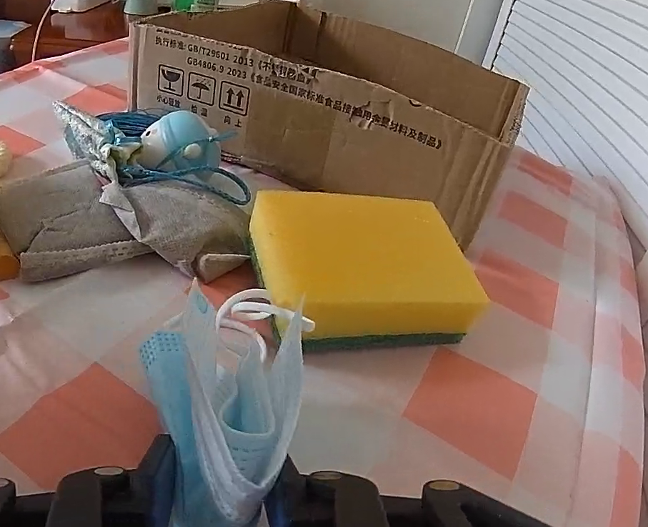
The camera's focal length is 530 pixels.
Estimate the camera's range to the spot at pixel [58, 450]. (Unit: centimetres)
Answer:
16 centimetres
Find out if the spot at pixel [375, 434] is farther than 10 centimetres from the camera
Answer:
yes
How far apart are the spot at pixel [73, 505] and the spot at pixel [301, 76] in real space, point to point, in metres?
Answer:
0.27 metres
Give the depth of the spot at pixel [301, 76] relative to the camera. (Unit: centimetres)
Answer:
30 centimetres
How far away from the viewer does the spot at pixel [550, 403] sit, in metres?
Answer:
0.24 metres
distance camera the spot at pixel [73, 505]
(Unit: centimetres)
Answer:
7 centimetres
